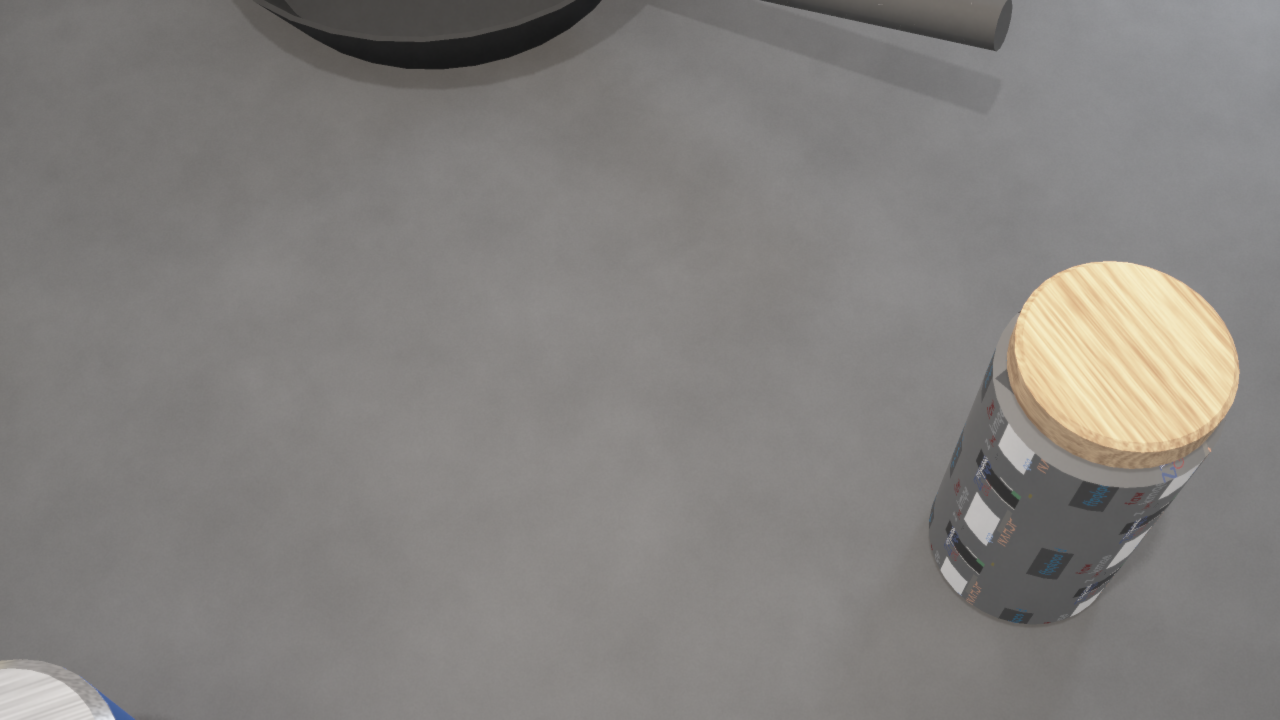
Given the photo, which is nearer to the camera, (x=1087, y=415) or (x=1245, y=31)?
(x=1087, y=415)

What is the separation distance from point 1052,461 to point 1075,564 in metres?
0.07

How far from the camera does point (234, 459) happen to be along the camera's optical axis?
0.56 meters

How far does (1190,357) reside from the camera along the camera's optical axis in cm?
40.1

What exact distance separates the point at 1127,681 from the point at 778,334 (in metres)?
0.19

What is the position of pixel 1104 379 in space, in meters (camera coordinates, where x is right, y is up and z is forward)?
(0.134, -0.006, 0.398)

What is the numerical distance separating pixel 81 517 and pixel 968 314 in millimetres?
371

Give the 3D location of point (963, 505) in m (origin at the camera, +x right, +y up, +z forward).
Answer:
(0.111, -0.050, 0.473)

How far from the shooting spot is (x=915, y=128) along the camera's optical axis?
632 mm

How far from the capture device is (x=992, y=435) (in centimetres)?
42.9

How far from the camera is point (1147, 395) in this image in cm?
39.5

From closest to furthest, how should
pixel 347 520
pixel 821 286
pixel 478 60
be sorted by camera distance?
pixel 347 520 → pixel 821 286 → pixel 478 60

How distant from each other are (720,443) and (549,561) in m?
0.08

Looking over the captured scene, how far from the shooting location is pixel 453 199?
618mm

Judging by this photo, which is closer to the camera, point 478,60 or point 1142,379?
point 1142,379

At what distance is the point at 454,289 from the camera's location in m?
0.59

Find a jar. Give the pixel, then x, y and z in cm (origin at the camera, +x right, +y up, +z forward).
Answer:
(1080, 438), at (12.5, -2.2, 39.2)

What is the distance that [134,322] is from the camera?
589mm
